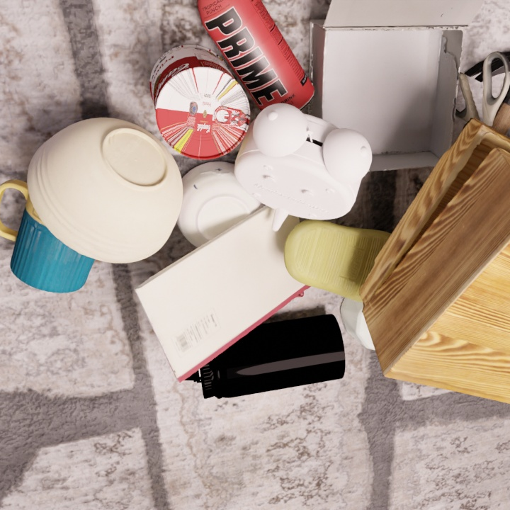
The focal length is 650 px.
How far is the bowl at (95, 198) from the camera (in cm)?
63.3
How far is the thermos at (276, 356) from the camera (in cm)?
82.7
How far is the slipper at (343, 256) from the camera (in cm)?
78.9
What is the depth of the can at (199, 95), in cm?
64.4
